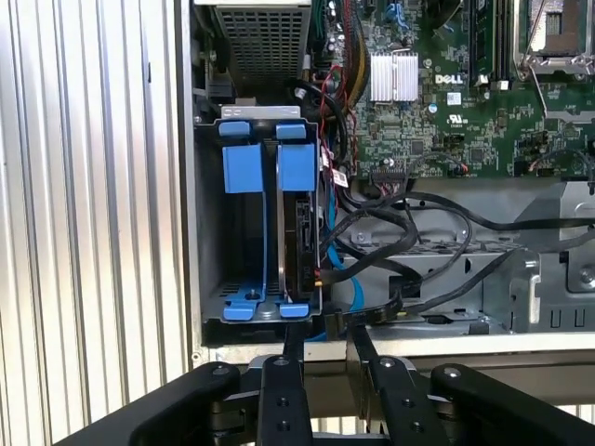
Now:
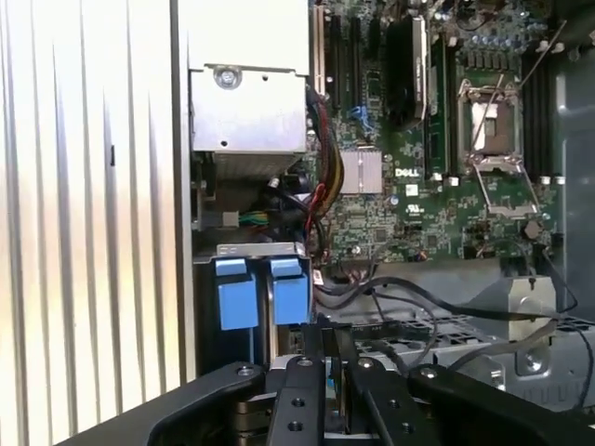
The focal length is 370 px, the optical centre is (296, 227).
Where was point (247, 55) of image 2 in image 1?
out of view
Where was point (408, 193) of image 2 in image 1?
[450, 102]
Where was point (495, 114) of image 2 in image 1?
[560, 8]
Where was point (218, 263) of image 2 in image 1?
[221, 124]
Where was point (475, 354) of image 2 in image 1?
[511, 252]
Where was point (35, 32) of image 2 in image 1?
out of view
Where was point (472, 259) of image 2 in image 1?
[524, 177]
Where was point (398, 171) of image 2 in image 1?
[438, 78]
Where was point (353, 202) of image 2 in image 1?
[387, 111]
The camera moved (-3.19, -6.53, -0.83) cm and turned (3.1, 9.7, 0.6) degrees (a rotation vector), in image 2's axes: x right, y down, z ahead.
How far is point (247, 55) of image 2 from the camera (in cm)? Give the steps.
In image 1: out of view, so can't triangulate
Depth ≈ 19.9 cm
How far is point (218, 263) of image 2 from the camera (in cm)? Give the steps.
In image 1: (221, 124)
Lens distortion: small
With the camera's turn undone = (221, 124) rotated by (-3.1, -9.7, -0.6) degrees = (153, 142)
Parallax in y = 142 − 263 = -121 px
Pixels from centre = 142 − 227 = -85 px
Depth = (focal length × move down − pixels from centre × move ahead) ÷ parallax = (370 × (-6.53) − (-85) × (-0.83)) ÷ (-121) = (-2416.1 − 70.55) ÷ (-121) = -2486.65 ÷ (-121) = 20.6 cm
